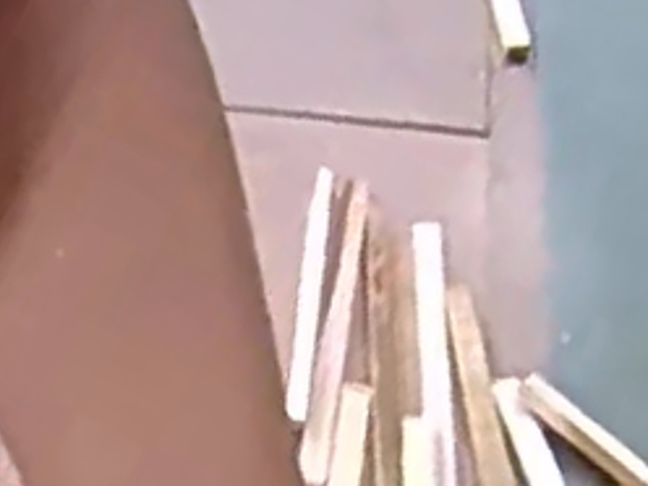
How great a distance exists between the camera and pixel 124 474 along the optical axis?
1.165ft

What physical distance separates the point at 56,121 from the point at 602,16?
0.561 meters

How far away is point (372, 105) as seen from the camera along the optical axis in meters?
0.811

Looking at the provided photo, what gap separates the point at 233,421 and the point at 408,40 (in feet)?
1.665

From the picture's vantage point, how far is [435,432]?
0.698m

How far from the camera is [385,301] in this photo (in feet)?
2.407

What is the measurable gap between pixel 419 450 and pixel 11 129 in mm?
363

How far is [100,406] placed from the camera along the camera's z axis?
0.357 metres

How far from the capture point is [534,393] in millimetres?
712

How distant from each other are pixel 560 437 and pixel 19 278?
0.391 meters

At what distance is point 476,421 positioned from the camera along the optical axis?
0.705 metres

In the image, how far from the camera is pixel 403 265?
75.6cm

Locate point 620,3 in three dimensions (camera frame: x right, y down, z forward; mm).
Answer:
(166, -134, 874)

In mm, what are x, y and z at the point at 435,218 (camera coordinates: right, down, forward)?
(55, -12, 770)

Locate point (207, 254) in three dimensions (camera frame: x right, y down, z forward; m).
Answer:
(-0.027, 0.003, 0.369)

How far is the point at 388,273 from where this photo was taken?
0.751 m

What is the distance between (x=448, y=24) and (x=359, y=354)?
22.4 cm
